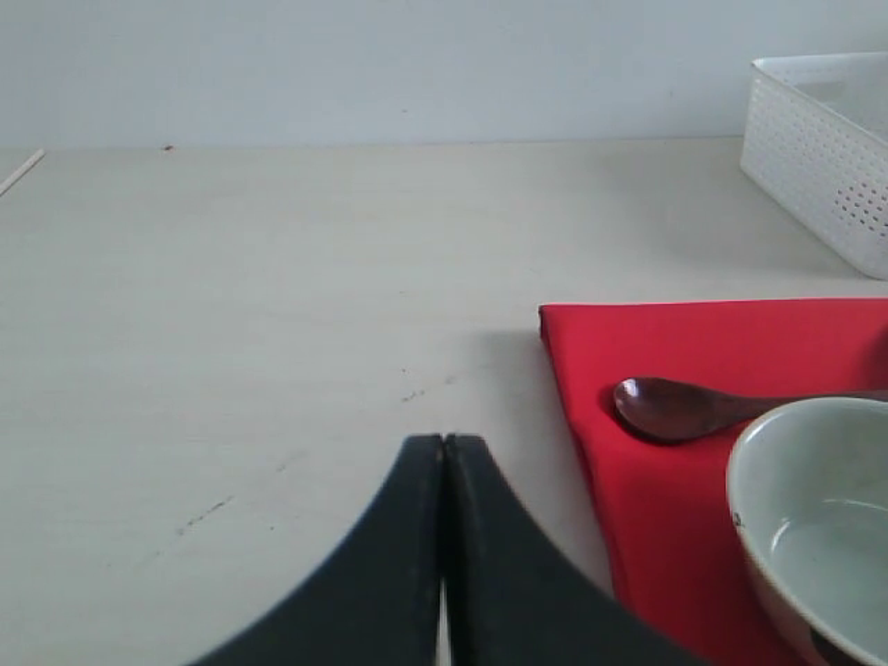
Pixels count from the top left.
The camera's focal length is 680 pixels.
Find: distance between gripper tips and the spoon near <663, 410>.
25.5 cm.
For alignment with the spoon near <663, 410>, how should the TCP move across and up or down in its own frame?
Right 11.1 cm and down 10.2 cm.
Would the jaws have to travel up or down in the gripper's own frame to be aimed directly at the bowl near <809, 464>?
Down.
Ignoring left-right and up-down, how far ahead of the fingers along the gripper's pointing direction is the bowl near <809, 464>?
14.7 cm.
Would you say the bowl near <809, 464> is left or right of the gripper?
Right.
